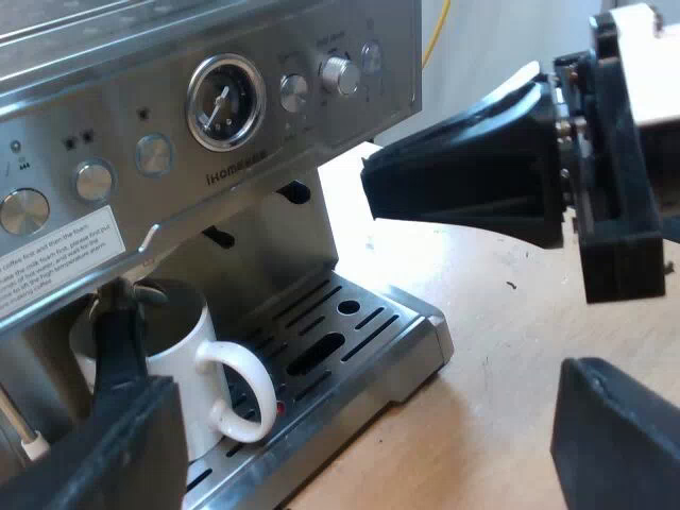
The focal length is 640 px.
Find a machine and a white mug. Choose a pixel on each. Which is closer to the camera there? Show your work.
Machine: pixel (168, 128), depth ≈ 28.9 cm
White mug: pixel (185, 351), depth ≈ 37.4 cm
Compare the depths: 28.9 < 37.4
Closer to the camera: machine
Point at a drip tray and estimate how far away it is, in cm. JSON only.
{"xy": [345, 351], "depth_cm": 49.2}
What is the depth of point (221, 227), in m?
0.476
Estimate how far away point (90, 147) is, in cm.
26.4
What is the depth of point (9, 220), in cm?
25.0
